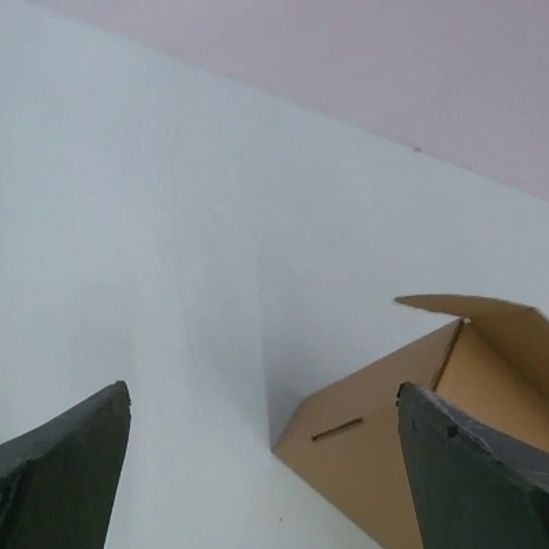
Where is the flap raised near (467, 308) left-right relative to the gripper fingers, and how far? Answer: 10.6 centimetres to the right
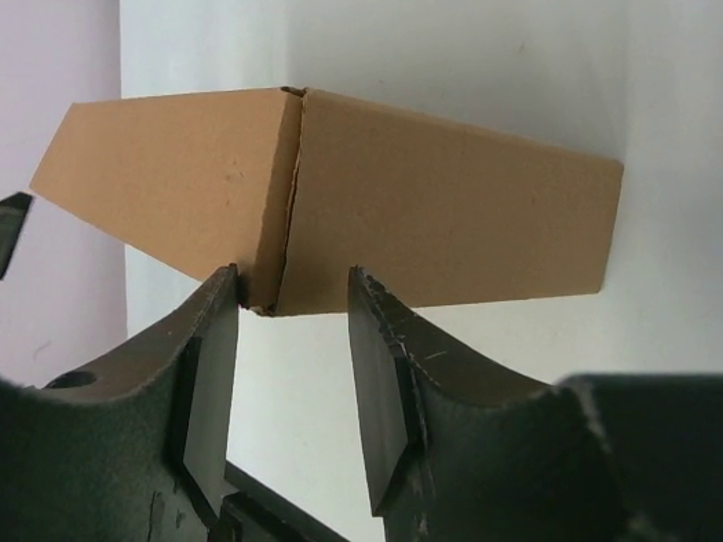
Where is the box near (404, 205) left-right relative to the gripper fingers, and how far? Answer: 3.4 centimetres to the right
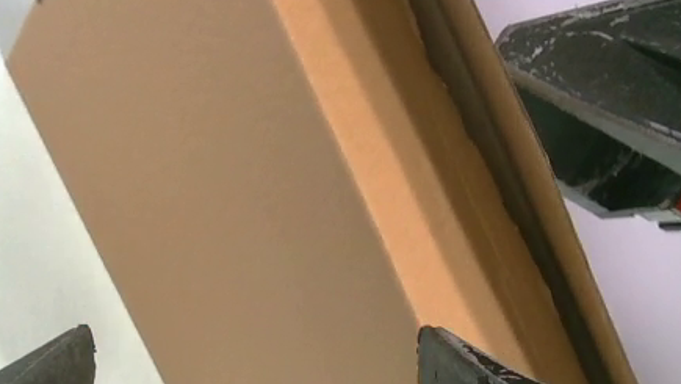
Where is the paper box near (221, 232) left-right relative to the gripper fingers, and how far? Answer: 1.1 centimetres to the left
